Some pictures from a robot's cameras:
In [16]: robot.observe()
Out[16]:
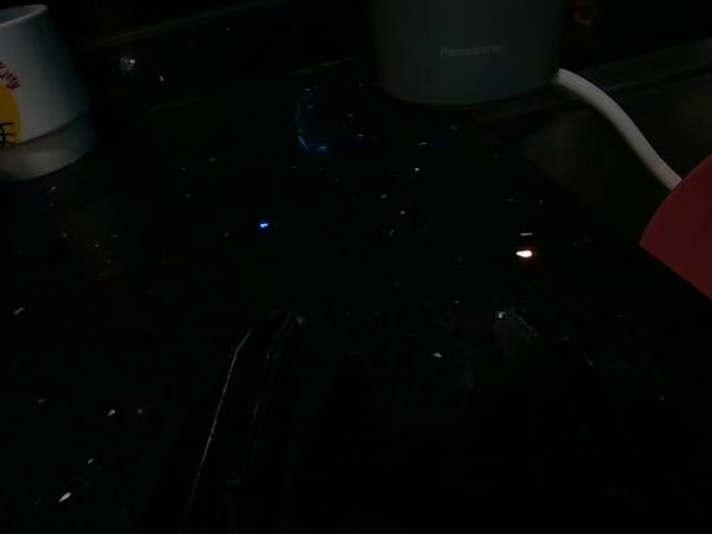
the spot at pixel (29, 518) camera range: 138 mm
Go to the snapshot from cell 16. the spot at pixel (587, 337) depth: 154 mm
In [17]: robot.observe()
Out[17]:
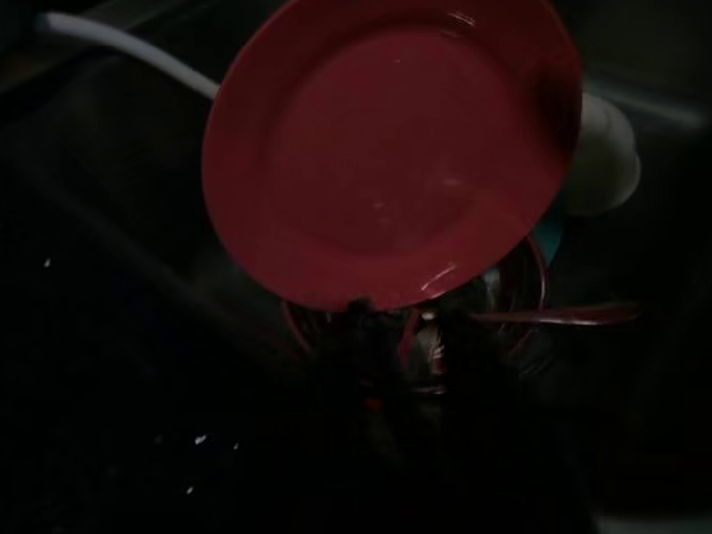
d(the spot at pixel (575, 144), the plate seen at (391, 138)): 102 mm
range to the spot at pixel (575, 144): 280 mm
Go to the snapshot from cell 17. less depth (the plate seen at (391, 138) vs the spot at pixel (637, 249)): the plate seen at (391, 138)
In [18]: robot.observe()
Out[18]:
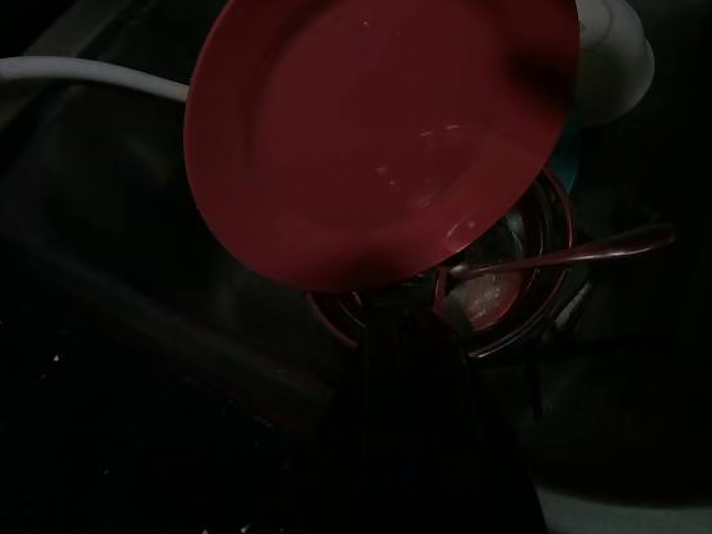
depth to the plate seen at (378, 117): 250 mm
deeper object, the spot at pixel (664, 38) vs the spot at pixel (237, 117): the spot at pixel (664, 38)
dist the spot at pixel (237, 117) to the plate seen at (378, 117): 70 mm
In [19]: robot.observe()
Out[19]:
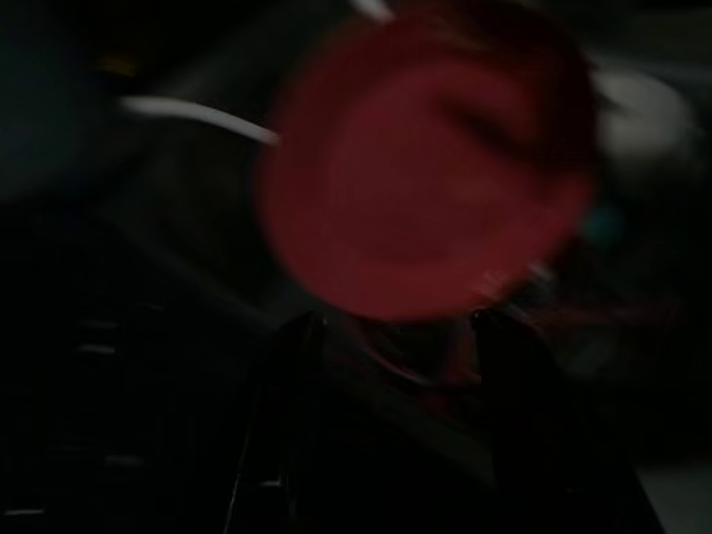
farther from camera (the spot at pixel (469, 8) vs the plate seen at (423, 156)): the plate seen at (423, 156)
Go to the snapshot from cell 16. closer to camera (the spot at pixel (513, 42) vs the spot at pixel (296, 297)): the spot at pixel (296, 297)
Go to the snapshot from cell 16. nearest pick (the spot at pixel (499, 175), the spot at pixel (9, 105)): the spot at pixel (499, 175)
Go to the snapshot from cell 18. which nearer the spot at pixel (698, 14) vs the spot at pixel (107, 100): the spot at pixel (107, 100)
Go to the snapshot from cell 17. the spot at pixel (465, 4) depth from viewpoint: 227 mm
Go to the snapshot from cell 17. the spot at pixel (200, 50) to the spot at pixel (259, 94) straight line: 118 mm
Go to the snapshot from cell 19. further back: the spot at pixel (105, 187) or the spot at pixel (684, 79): the spot at pixel (684, 79)
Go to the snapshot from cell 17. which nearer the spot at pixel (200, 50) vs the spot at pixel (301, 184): the spot at pixel (301, 184)
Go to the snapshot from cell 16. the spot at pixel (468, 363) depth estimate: 153 mm
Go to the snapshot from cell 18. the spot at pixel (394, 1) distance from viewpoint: 216 mm
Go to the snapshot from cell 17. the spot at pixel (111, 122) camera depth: 269 mm
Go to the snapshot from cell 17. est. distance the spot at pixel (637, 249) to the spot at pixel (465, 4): 235 mm
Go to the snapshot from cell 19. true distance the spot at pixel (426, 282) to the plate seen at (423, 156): 88 mm
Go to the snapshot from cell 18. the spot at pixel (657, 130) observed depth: 363 mm
